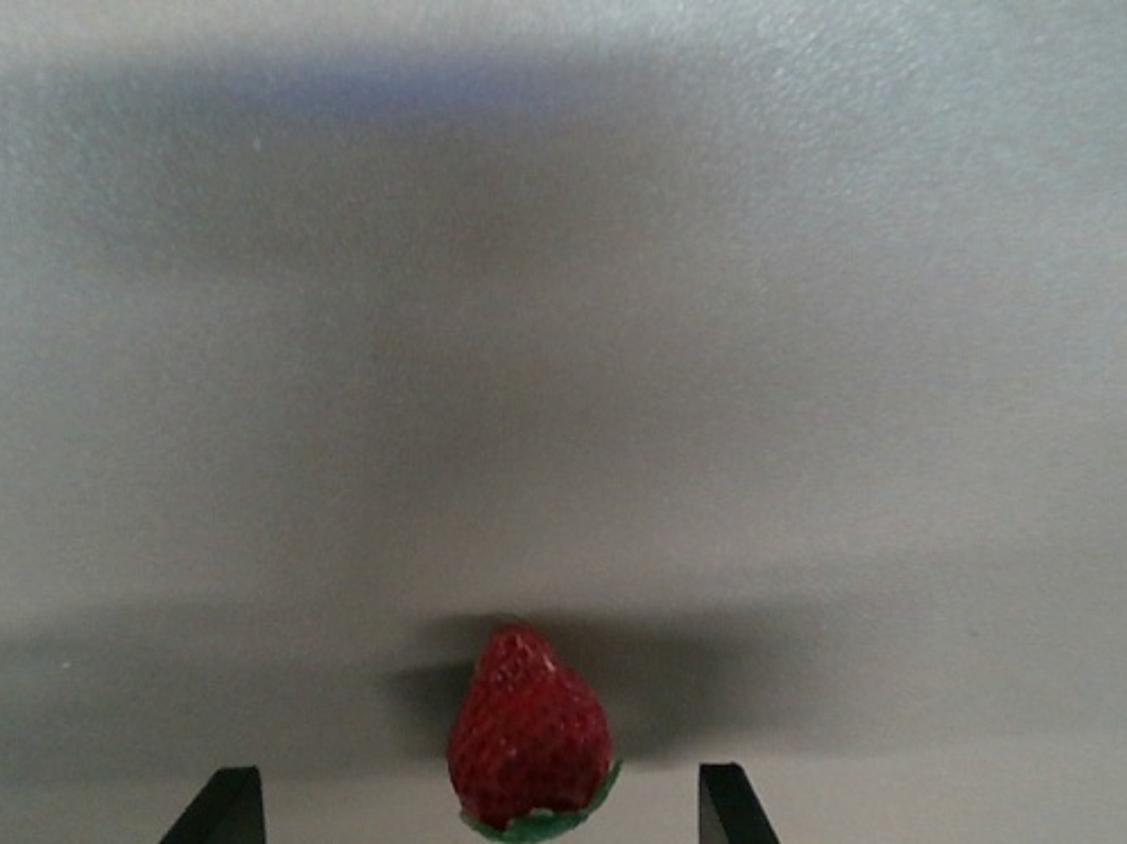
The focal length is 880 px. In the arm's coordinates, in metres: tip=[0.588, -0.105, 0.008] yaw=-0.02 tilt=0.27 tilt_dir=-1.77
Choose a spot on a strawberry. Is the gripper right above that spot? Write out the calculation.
Strawberry: at (530, 770)
Where the gripper would land: (482, 792)
Offset right in the image: about 0.010 m
Offset up in the image: about 0.013 m
Image right, in the arm's axes = (cos(yaw), sin(yaw)) = (cos(-0.02), sin(-0.02)) = (1.000, -0.020)
Image up, in the arm's axes = (-sin(yaw), cos(yaw)) = (0.020, 1.000)
Move = offset right * image right + offset up * image up = 0.010 * (1.000, -0.020) + 0.013 * (0.020, 1.000) = (0.010, 0.013) m
New position = tip + move = (0.588, -0.105) + (0.010, 0.013) = (0.598, -0.092) m
Distance to move = sqrt(0.010^2 + 0.013^2) = 0.016 m
Lined up (within 0.02 m)? 0.016 < 0.02, so yes
